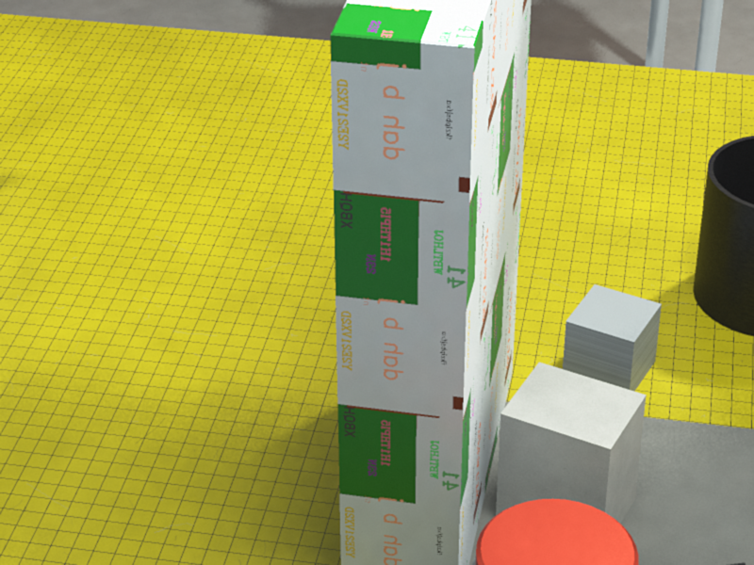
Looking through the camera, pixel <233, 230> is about 1146 millimeters away.
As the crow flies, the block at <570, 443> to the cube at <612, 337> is 133 millimeters.
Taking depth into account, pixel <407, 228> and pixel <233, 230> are 424 millimeters apart.
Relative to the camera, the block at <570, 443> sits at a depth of 865 millimeters.
